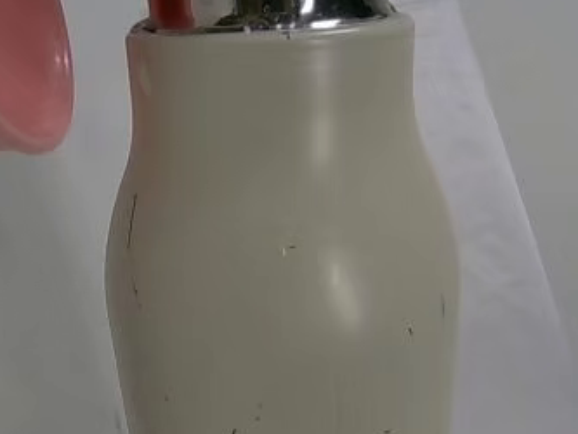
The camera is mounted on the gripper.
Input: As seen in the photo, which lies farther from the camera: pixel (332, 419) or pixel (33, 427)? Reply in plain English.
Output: Pixel (33, 427).
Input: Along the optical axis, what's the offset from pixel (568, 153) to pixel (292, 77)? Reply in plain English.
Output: My estimate is -72.8 centimeters.
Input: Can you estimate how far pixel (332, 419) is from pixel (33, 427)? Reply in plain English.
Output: 15.8 centimeters
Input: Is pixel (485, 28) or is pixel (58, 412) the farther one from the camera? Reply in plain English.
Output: That's pixel (485, 28).
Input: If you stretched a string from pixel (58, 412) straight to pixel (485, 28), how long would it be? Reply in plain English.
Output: 76.0 centimeters
